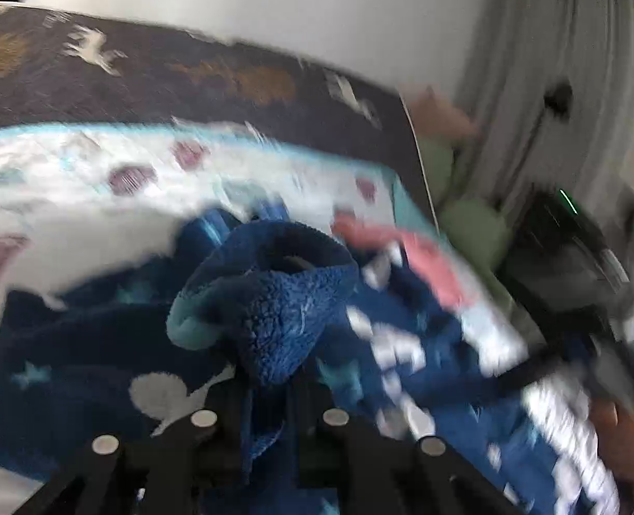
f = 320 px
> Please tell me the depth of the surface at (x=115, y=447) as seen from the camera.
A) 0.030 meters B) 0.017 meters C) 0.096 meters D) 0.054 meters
D) 0.054 meters
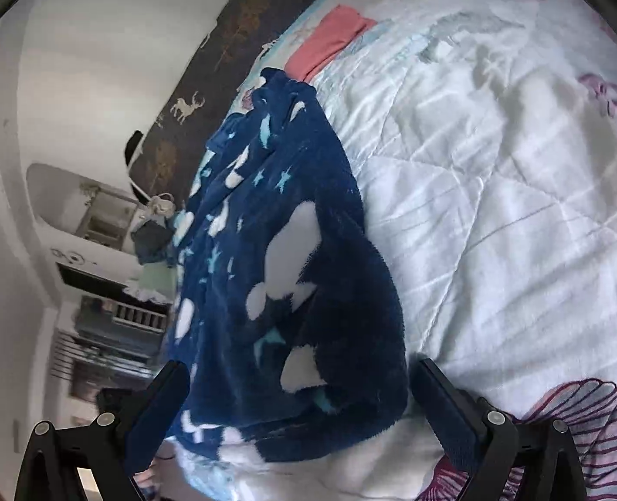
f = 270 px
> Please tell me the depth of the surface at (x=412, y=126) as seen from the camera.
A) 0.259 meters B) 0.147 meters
B) 0.147 meters
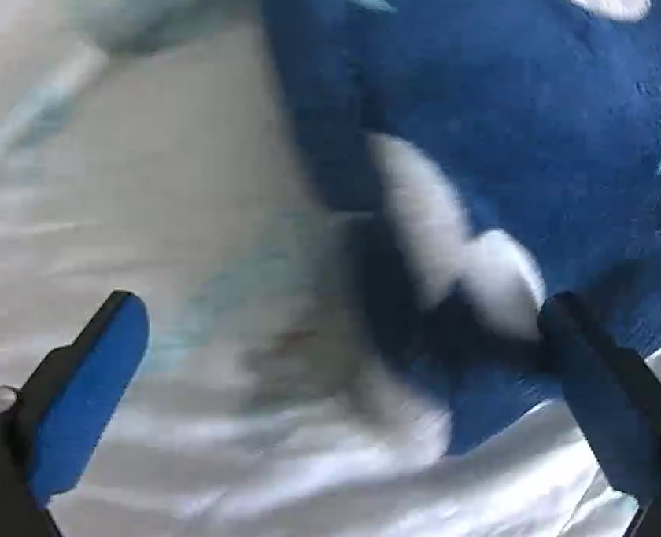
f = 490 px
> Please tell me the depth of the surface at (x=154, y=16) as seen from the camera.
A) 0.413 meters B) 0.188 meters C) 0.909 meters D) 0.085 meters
B) 0.188 meters
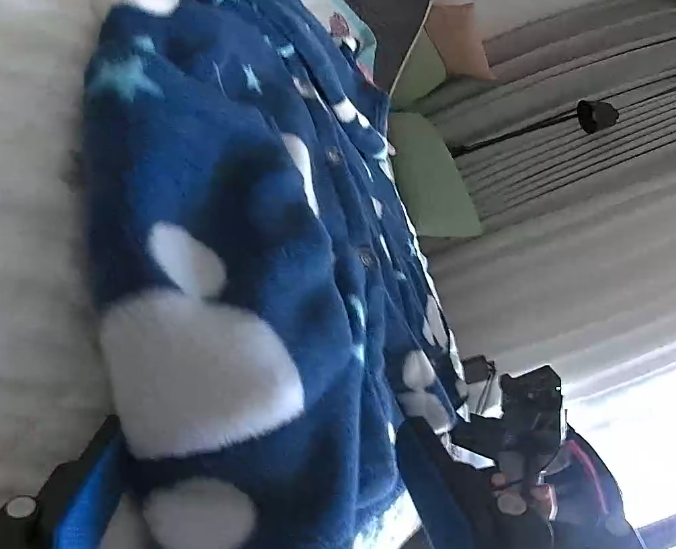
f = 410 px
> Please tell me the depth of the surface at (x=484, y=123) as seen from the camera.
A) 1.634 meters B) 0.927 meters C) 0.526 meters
A) 1.634 meters
